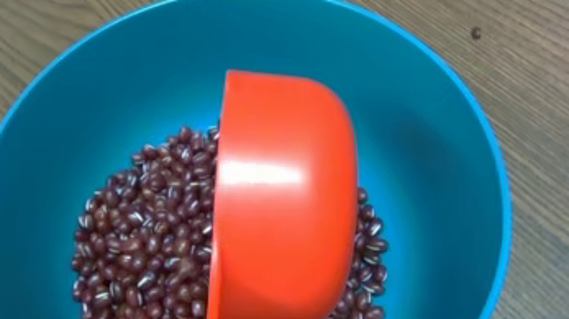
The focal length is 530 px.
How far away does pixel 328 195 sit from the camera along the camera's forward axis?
107 mm

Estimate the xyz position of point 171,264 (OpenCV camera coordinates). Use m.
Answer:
(-0.042, 0.039, 0.192)

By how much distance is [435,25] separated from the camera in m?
0.342

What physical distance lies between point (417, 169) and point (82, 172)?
134 millimetres

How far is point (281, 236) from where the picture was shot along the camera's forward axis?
10.4 centimetres

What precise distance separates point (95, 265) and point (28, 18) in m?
0.226

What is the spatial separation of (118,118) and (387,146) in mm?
113

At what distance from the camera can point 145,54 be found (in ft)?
0.707

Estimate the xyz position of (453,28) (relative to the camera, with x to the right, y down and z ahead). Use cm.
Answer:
(10.1, -7.9, 34.0)

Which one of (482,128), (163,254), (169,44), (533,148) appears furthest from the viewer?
(533,148)

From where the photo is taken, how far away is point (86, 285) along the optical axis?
0.195 metres

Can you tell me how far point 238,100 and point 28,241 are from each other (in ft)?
0.377

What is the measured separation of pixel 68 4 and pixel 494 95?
0.912 ft

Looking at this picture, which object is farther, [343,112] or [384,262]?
[384,262]

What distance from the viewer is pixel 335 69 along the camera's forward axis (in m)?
0.220

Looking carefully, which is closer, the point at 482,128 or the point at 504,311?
the point at 482,128

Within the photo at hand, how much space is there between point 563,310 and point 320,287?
187mm

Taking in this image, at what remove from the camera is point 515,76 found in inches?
12.61

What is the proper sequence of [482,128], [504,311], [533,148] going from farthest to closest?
1. [533,148]
2. [504,311]
3. [482,128]

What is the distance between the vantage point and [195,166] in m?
0.225

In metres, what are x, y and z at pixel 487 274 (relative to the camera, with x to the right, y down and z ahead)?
(0.055, 0.032, 0.151)

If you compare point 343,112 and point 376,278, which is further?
point 376,278

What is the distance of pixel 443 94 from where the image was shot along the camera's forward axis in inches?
7.33
